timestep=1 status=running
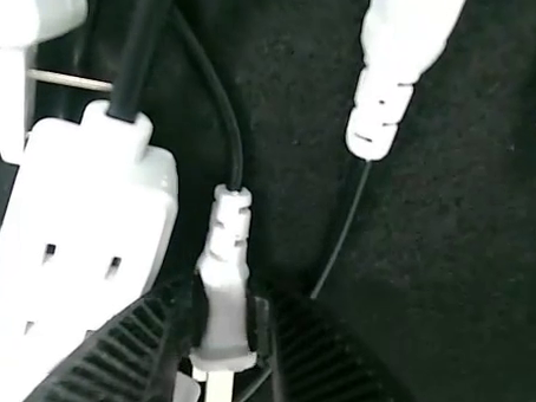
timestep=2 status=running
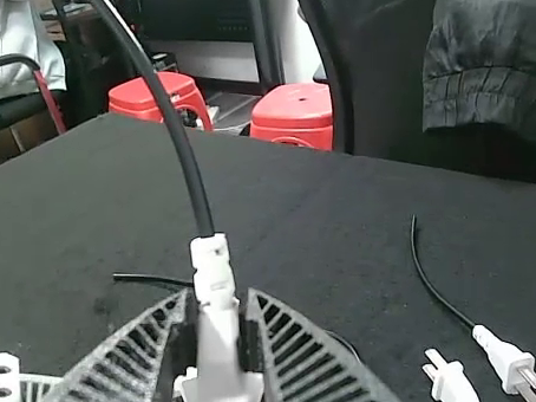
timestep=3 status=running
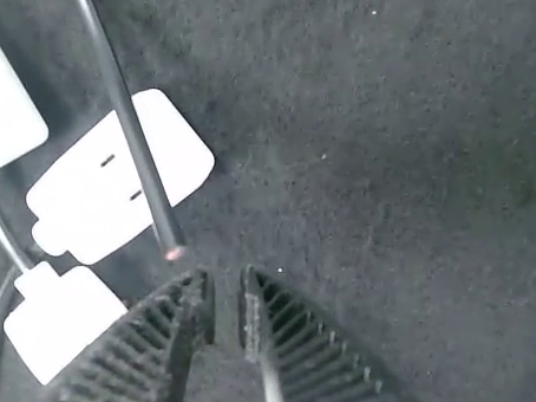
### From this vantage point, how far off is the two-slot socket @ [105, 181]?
0.146 m.

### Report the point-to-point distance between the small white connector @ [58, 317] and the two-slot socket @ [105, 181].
0.045 m.

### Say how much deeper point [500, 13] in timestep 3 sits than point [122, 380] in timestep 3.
0.063 m.

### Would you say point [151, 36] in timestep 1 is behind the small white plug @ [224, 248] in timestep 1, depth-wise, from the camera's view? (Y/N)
N.

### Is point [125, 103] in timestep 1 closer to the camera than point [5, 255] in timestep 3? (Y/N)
Y.

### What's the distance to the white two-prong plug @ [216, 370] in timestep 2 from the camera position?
0.123 m.

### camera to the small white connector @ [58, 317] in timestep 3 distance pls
0.157 m.

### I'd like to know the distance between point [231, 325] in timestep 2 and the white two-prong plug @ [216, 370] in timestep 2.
0.011 m.

